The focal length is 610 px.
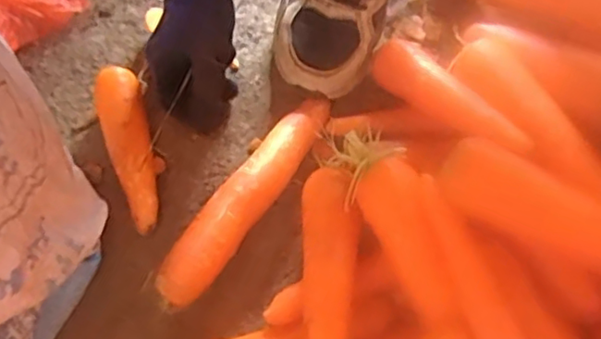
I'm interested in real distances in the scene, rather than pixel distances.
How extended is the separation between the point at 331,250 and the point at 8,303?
0.718 feet

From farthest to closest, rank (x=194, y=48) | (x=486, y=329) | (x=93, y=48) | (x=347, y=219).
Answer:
(x=93, y=48) > (x=194, y=48) > (x=347, y=219) > (x=486, y=329)

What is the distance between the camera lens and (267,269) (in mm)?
530

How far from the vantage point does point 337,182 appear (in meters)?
0.492

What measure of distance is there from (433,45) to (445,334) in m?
0.288

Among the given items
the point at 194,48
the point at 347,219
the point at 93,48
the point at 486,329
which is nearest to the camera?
the point at 486,329

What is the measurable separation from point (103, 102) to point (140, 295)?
0.580ft

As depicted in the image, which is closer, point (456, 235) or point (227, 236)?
point (456, 235)

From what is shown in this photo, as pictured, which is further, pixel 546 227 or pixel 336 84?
pixel 336 84

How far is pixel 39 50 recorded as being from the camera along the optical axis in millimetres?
601

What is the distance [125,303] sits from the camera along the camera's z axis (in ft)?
1.707

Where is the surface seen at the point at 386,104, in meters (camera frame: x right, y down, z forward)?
(0.081, -0.061, 0.567)

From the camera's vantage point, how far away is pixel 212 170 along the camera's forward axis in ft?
1.842

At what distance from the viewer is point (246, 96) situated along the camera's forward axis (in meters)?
0.582

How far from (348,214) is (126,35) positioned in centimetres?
30.0

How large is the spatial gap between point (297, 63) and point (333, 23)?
48 millimetres

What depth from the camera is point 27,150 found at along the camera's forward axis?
0.391 m

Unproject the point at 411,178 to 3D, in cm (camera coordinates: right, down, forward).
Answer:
(8.5, 0.7, 46.6)

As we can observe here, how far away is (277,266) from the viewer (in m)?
0.530

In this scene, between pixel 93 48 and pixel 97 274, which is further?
pixel 93 48

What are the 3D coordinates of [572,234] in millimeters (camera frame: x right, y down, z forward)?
(198, 47, 442)

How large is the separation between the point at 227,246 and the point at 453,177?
0.189 metres

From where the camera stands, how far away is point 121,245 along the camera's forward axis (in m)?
0.542
